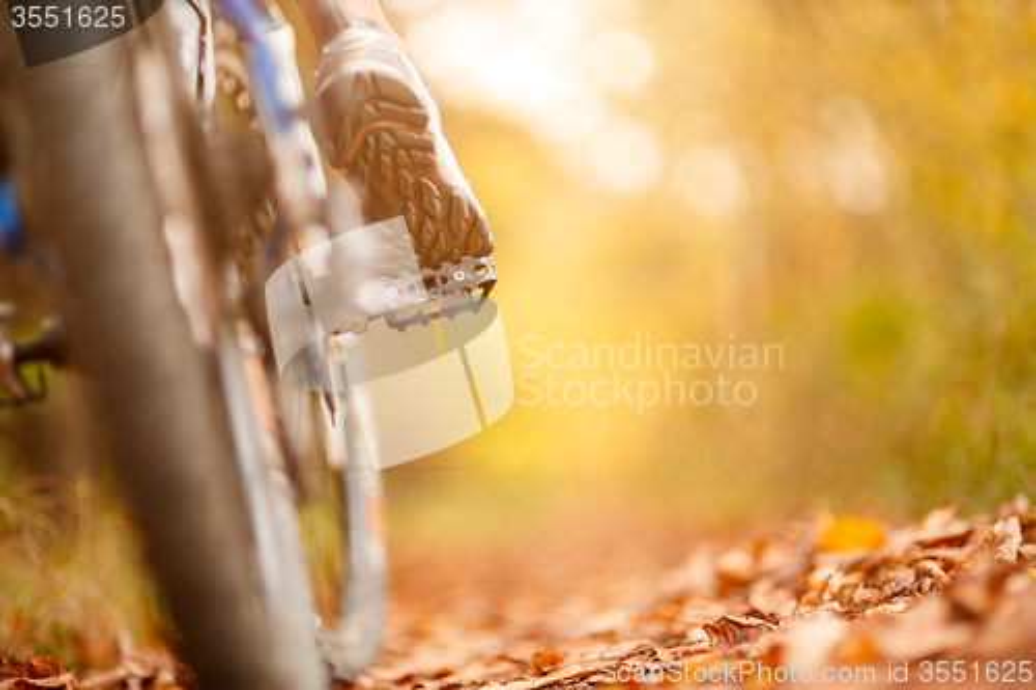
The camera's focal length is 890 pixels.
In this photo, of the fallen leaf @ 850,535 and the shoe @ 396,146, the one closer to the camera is the shoe.
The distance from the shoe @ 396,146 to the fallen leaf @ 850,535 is 61.0 cm.
